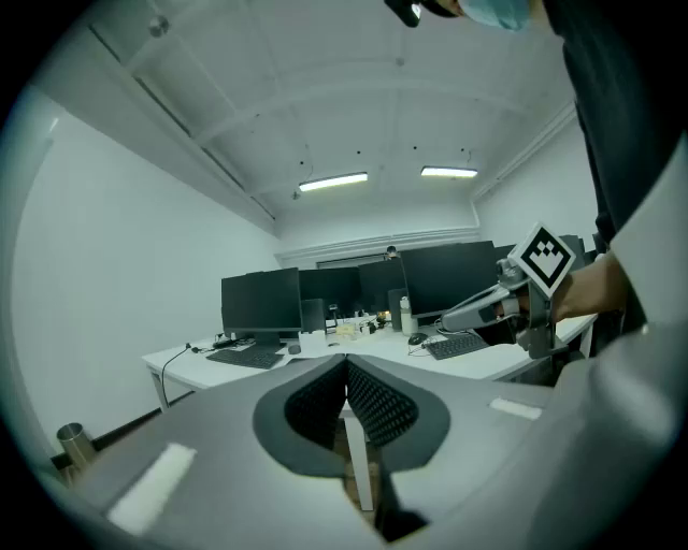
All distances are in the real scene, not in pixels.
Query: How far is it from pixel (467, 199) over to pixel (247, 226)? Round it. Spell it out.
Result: Five hundred twenty-seven centimetres.
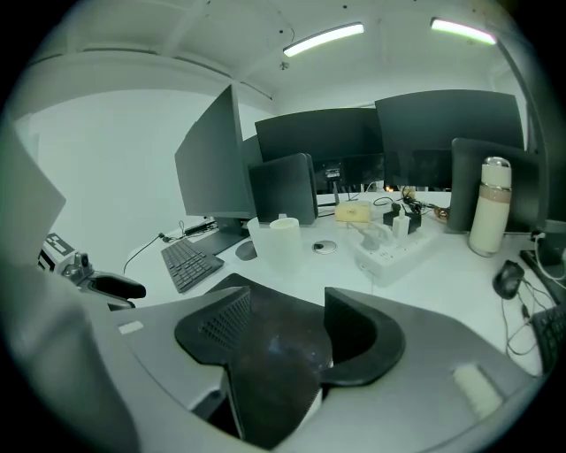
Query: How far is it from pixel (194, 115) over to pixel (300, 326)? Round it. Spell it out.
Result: Two hundred forty-seven centimetres.
